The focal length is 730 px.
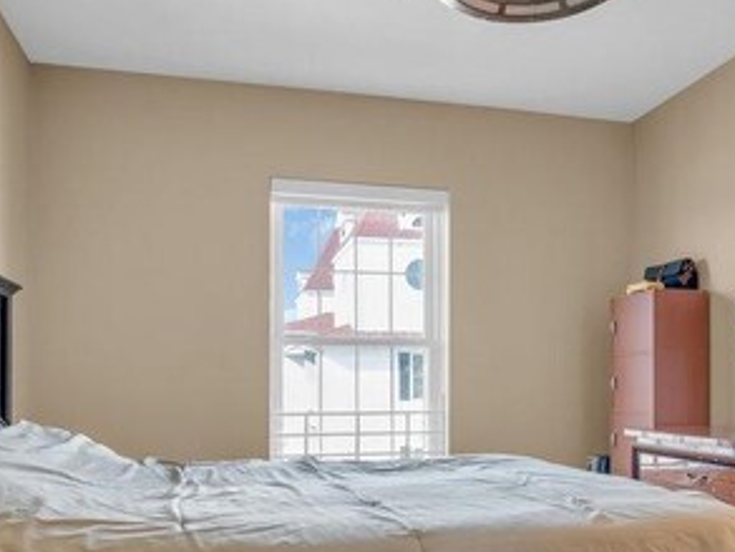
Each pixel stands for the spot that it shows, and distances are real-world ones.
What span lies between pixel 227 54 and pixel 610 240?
8.05ft

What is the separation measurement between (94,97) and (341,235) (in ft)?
4.72

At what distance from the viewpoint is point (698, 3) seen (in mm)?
3278

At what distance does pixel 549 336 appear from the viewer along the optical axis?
4349 mm

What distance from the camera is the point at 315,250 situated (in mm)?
4203

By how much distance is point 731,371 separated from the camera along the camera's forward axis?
362 centimetres

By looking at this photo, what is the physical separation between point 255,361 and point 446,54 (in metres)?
1.85

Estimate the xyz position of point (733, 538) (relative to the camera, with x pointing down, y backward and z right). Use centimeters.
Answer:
(60, -156, 84)

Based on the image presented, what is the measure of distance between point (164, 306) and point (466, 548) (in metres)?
2.82

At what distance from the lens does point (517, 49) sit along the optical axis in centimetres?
370

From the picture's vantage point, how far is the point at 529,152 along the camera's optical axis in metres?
4.49

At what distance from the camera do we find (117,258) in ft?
12.9

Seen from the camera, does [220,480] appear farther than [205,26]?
No

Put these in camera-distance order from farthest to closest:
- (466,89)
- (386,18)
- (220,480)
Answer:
(466,89) → (386,18) → (220,480)

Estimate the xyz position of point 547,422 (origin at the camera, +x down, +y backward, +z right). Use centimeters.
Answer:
(88, -427, 109)

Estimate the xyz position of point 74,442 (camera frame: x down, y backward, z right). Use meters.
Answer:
(0.53, -2.29, -0.91)

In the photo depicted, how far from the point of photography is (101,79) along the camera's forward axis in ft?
13.2

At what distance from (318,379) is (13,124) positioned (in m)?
1.93

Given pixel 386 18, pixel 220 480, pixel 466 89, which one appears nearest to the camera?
pixel 220 480

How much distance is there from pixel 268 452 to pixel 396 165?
69.3 inches

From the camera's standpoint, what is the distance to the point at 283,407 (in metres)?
4.06
